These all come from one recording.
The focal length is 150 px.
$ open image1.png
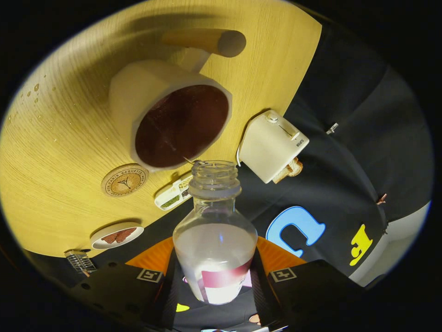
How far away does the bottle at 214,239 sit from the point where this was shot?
around 0.080 metres

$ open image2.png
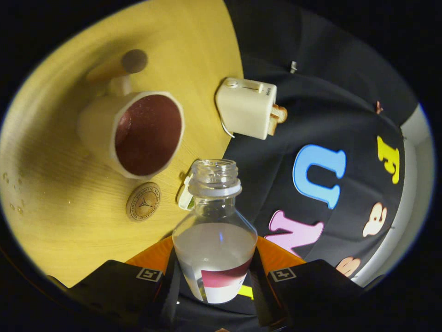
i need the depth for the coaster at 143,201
around 0.255 metres

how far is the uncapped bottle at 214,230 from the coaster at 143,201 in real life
around 0.225 metres

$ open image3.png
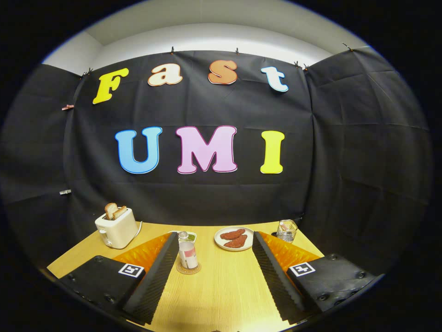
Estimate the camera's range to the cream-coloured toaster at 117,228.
around 0.478 metres

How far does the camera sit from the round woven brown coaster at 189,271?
around 0.389 metres

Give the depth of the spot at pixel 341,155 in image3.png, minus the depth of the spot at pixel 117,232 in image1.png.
0.419 metres

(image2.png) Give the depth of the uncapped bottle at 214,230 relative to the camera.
around 0.085 metres

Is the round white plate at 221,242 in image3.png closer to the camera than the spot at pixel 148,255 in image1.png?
no

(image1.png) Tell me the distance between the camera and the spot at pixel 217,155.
around 0.456 metres

